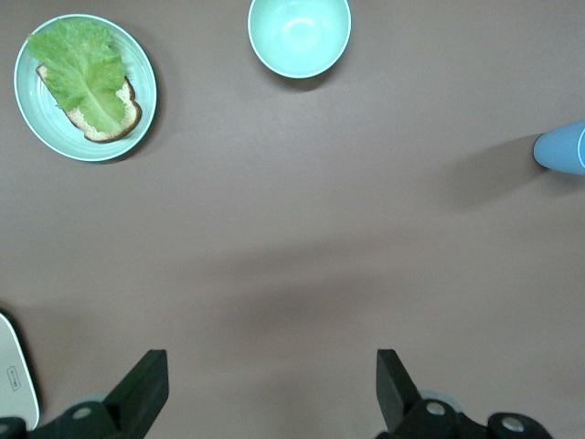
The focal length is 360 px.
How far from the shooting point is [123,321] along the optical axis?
1.907ft

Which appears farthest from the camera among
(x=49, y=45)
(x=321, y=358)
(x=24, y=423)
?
(x=321, y=358)

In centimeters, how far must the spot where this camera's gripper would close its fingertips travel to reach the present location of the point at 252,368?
47.1

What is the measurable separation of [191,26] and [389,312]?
53.1cm

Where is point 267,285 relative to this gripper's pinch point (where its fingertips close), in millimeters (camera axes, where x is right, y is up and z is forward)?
(-35, -38, 407)

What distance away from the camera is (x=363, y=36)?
50.9 centimetres

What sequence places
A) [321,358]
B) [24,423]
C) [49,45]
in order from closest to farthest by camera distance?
[24,423]
[49,45]
[321,358]

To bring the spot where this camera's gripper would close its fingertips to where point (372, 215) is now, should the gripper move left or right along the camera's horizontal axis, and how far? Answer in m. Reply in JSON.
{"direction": "right", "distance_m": 0.130}

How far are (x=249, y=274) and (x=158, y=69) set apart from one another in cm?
33.8

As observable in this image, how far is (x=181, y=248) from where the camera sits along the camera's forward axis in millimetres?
561

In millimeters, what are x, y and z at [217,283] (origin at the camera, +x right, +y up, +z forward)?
(-126, -97, 570)

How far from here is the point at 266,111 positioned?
0.527m

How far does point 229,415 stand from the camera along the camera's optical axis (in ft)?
2.002

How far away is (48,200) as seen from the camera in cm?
54.8

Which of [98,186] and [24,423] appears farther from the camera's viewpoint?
[98,186]

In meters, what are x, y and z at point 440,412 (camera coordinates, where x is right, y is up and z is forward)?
(0.042, -0.054, 0.101)

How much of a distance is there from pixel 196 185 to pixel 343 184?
22.5cm

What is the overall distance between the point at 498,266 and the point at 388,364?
0.522 metres

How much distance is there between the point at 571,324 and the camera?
582mm

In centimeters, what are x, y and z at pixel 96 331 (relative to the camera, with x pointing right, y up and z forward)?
(-33.1, -18.0, 58.4)

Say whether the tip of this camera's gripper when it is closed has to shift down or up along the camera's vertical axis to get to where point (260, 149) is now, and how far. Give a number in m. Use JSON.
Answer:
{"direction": "up", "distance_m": 0.174}

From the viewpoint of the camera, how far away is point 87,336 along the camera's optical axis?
0.585 metres

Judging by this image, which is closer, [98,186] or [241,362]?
[98,186]

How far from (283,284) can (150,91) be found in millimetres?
353

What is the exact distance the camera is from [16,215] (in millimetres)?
552

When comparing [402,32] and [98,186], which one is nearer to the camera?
[402,32]

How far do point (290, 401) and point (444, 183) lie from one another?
0.443 m
